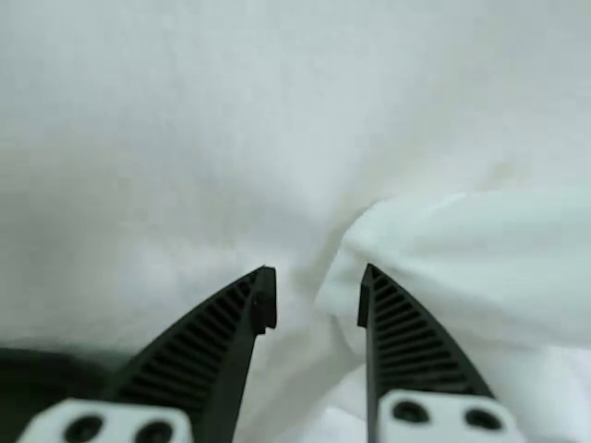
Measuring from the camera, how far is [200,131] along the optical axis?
0.122 metres

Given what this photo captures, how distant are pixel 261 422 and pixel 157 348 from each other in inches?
3.88

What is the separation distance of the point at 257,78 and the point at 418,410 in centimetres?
9.0

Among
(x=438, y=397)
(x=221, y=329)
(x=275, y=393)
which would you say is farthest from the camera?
(x=275, y=393)

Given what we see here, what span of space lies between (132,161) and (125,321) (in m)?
0.061

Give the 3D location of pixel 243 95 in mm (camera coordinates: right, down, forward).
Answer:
(-15, -36, 118)

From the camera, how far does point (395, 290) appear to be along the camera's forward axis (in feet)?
0.383

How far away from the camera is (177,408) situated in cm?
8.1

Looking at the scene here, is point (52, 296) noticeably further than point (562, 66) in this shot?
Yes

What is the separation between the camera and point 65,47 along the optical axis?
11.2 centimetres

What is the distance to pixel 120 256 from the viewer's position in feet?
0.456

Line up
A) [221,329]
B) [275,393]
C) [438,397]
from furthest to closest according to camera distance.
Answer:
1. [275,393]
2. [221,329]
3. [438,397]

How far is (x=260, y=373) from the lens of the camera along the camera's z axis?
16.3cm

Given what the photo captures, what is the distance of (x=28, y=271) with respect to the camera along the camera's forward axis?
0.141 m

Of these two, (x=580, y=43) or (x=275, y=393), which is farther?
(x=275, y=393)

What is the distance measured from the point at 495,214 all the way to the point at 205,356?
0.341 ft

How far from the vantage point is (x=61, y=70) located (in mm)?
114

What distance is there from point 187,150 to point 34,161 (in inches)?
1.80

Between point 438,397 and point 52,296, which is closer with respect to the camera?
point 438,397

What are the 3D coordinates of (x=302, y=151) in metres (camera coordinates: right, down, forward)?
(0.002, -0.021, 0.125)

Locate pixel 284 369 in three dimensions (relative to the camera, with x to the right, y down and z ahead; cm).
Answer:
(-0.4, 5.7, 16.2)

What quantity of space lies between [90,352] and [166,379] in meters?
0.087

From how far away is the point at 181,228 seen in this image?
135 mm
